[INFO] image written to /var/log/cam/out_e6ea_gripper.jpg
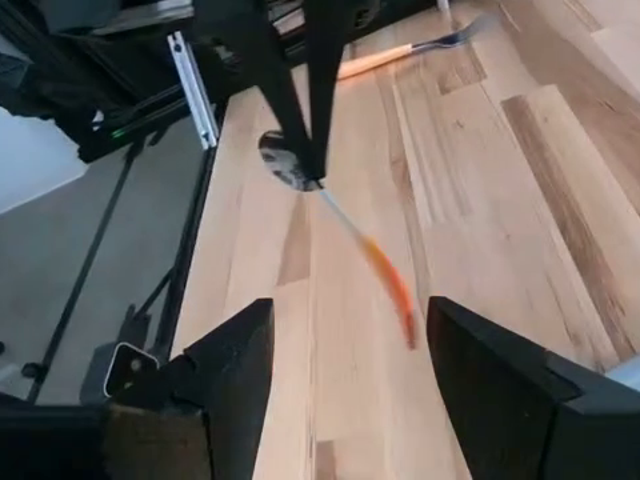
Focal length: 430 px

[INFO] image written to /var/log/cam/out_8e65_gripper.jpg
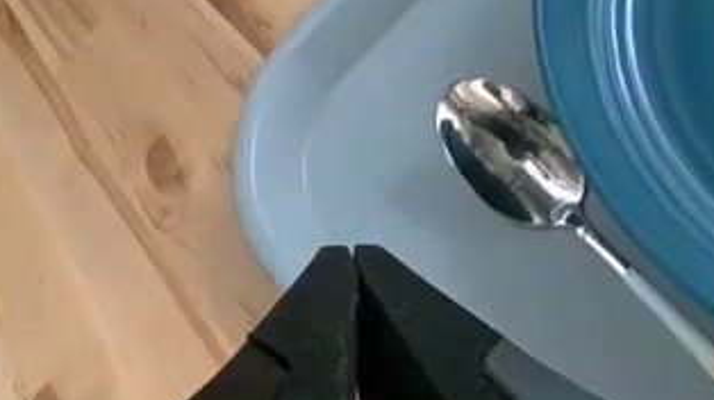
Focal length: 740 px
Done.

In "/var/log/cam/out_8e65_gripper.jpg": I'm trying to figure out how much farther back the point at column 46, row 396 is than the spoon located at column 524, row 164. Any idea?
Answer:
roughly 8.2 cm
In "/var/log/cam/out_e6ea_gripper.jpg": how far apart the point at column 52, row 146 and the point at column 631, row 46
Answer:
roughly 317.2 cm
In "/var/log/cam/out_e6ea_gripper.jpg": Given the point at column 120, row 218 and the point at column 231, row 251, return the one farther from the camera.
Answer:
the point at column 120, row 218
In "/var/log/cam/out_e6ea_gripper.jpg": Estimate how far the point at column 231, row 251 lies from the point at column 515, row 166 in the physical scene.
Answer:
roughly 26.0 cm
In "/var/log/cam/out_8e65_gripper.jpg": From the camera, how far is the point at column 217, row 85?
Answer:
roughly 32.6 cm
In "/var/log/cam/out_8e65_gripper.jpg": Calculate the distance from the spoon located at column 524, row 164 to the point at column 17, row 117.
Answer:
roughly 28.6 cm
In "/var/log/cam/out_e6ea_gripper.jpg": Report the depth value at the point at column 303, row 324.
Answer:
roughly 32.8 cm
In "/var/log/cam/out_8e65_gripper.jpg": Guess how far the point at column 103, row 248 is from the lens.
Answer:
roughly 32.5 cm
